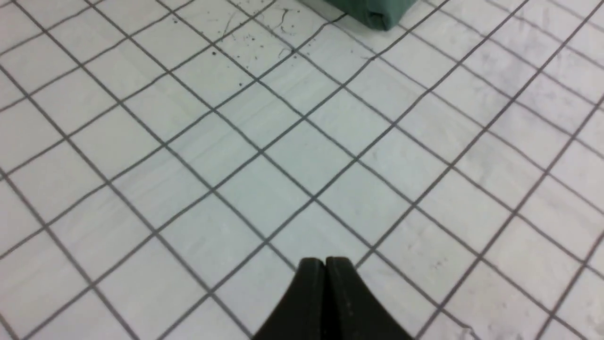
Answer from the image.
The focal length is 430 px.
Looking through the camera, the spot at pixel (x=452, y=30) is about 36.3 centimetres away.
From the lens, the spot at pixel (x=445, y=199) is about 27.9 centimetres away.
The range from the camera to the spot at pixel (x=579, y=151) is 31.2 centimetres.
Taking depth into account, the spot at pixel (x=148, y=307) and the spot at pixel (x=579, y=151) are 30.7 centimetres apart.
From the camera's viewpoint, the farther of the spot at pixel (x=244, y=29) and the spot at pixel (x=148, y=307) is the spot at pixel (x=244, y=29).
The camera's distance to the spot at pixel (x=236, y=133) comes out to 29.8 centimetres.
